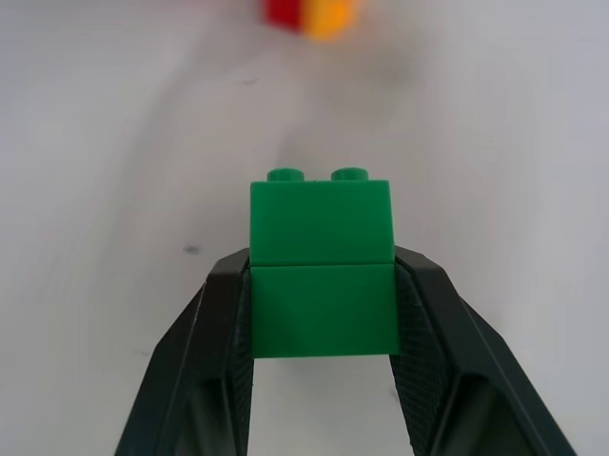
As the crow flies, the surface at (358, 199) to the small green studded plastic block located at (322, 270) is 1.8 centimeters.
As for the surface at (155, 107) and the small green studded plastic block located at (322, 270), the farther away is the surface at (155, 107).
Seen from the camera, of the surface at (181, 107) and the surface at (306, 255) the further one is the surface at (181, 107).
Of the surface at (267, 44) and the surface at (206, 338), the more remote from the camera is the surface at (267, 44).
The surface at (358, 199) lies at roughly 8.5 centimeters from the camera.
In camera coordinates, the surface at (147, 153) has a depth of 13.9 centimeters.
